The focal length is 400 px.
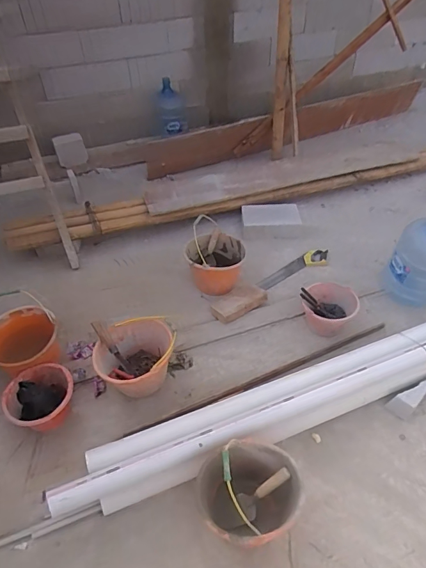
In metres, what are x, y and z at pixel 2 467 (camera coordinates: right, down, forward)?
(-0.835, 0.729, 1.594)

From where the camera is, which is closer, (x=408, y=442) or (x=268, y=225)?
(x=408, y=442)

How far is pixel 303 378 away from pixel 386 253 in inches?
46.07

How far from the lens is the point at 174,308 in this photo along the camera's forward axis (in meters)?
2.22

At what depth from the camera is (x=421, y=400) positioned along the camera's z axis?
5.572 ft

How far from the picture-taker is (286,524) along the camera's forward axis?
1.15 meters

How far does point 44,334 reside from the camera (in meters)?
2.04

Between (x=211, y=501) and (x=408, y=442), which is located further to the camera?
(x=408, y=442)

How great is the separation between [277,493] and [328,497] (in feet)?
0.68

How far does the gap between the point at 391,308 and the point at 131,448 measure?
1.42m

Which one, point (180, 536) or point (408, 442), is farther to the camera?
point (408, 442)

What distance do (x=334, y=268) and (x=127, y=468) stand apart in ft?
5.17

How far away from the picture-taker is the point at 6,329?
2017 millimetres

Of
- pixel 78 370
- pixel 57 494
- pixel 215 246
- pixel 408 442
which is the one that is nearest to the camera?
pixel 57 494

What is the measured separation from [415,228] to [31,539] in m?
2.02

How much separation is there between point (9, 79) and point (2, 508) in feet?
7.51

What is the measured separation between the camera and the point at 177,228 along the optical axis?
2.84 metres

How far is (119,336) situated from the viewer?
73.41 inches

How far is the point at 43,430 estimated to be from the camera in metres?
1.71

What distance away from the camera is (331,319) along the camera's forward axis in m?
1.98

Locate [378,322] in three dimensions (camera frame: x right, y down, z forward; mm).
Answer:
(823, 189, 2001)

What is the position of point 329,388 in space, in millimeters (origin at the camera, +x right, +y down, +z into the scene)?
(439, 393, 1512)

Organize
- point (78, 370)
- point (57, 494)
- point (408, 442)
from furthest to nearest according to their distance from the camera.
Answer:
point (78, 370) → point (408, 442) → point (57, 494)
